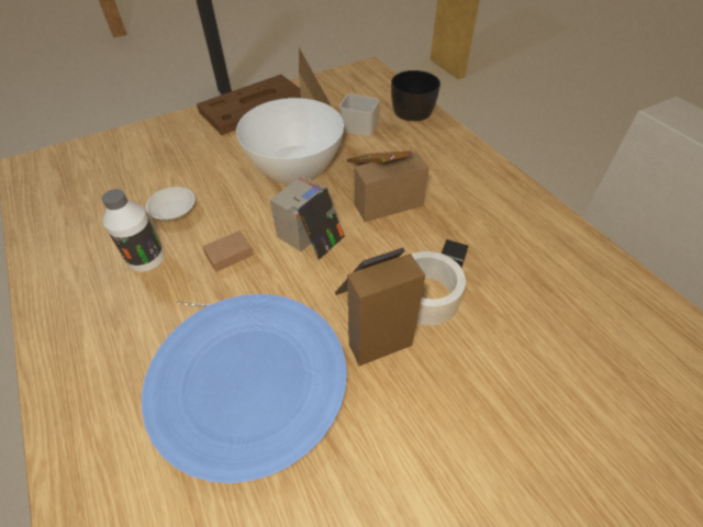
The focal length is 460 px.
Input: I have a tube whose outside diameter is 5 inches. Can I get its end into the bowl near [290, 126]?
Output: yes
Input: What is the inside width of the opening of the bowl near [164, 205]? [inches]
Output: 3 inches
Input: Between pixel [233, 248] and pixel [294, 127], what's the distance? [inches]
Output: 13 inches
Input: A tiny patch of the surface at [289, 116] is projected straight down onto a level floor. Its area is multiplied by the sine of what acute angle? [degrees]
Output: 22°
